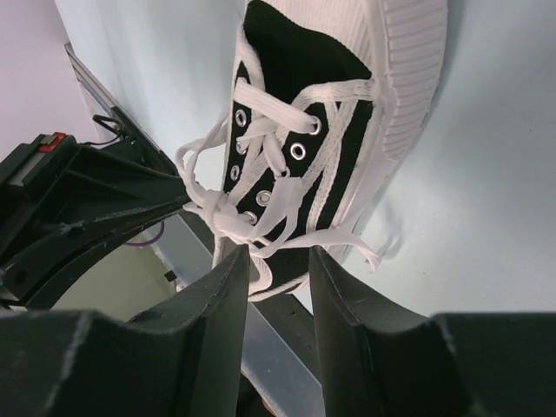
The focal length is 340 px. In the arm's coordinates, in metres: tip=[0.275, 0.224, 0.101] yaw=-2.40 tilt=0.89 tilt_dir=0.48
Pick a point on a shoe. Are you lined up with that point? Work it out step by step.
Shoe: at (336, 76)
Going straight down, the gripper lands at: (355, 202)
Offset right in the image ≈ -0.011 m
Offset up in the image ≈ 0.063 m
Image right, in the arm's axes = (cos(yaw), sin(yaw)) = (cos(-2.40), sin(-2.40)) = (-0.737, -0.675)
Image up, in the arm's axes = (-sin(yaw), cos(yaw)) = (0.675, -0.737)
Move = offset right × image right + offset up × image up = -0.011 × (-0.737, -0.675) + 0.063 × (0.675, -0.737) = (0.051, -0.039) m
Goal = tip + move = (0.275, 0.224) + (0.051, -0.039) = (0.326, 0.185) m
Distance to move = √(0.051² + (-0.039)²) = 0.064 m
Lined up (within 0.02 m)? 0.064 ≥ 0.02, so no
